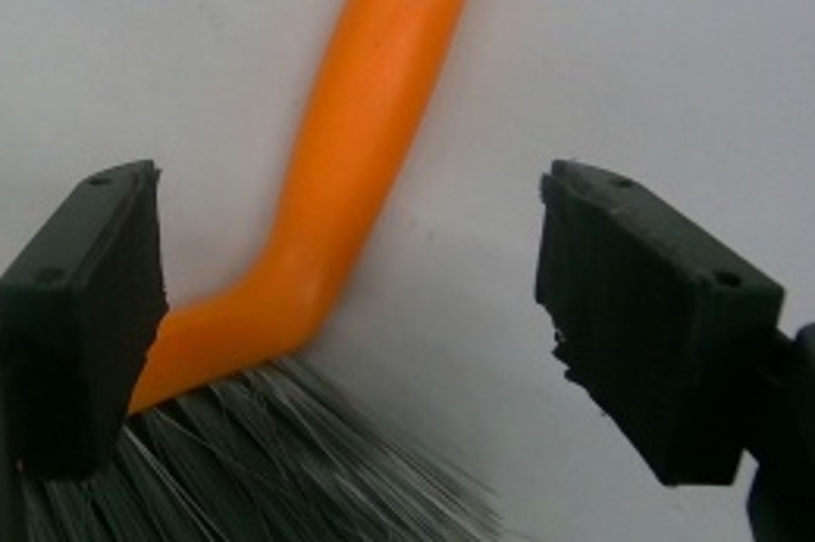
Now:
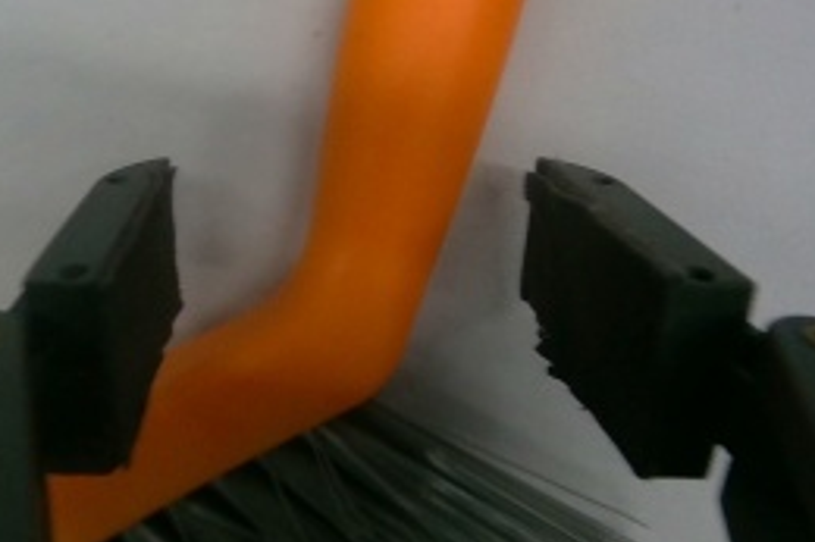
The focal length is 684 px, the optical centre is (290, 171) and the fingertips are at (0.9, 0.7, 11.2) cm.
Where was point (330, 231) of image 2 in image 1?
[284, 237]
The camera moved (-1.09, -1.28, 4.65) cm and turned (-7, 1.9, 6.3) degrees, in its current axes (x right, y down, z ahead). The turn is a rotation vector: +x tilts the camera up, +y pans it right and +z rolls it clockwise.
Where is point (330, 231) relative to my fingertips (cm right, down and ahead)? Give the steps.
Same point in image 1: (284, 237)
Lens distortion: small
Corrected for the turn = (284, 237) rotated by (7, -1.9, -6.3) degrees = (264, 155)
Shift in y = 155 − 231 = -76 px
Pixels from centre = 155 − 171 = -16 px
Depth = (focal length × move down − pixels from centre × move ahead) / shift = (684 × (-1.28) − (-16) × 4.65) / (-76) = (-875.52 − (-74.4)) / (-76) = -801.12 / (-76) = 10.5 cm
Right of the camera = (x − centre x) × depth / focal length = (330 − 290) × 10.5 / 684 = 0.6 cm
Down from the camera = (y − centre y) × depth / focal length = (231 − 171) × 10.5 / 684 = 0.9 cm
From the fingertips = (right, down, depth) − fingertips = (0.6, 0.9, 10.5) − (0.9, 0.7, 11.2) = (-0.3, 0.2, -0.7) cm
Between the fingers? yes
